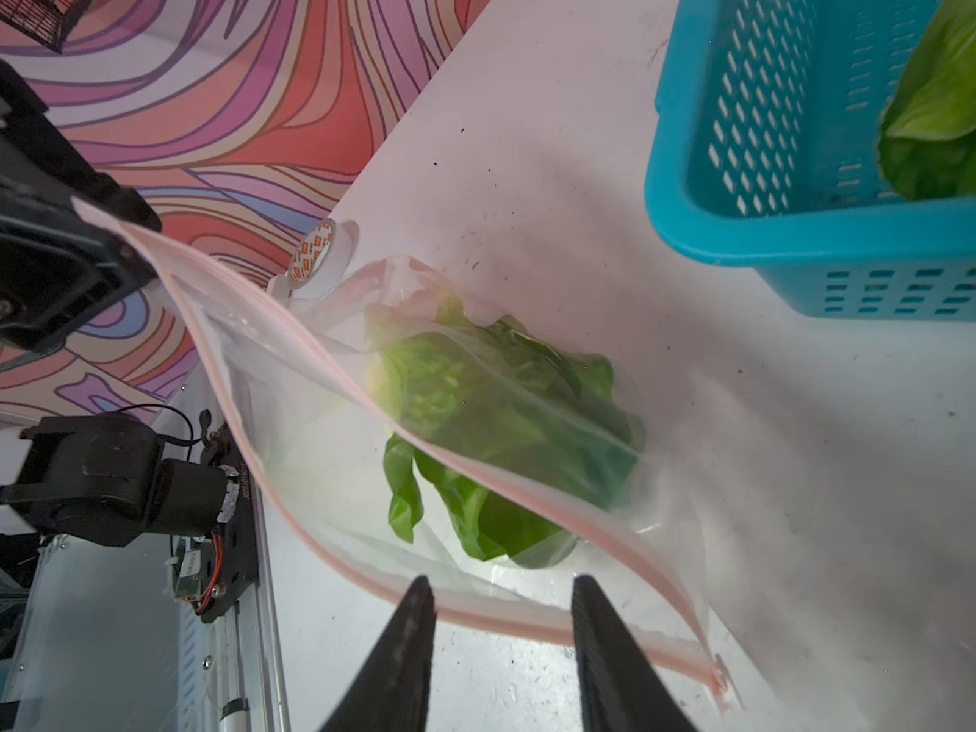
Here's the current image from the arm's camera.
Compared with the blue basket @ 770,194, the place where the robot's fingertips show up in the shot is lower.
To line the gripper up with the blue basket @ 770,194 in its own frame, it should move 12.3 centimetres to the right and 6.9 centimetres up.
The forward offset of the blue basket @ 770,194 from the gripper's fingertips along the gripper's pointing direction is 14.0 centimetres.
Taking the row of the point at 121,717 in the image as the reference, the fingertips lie above it.
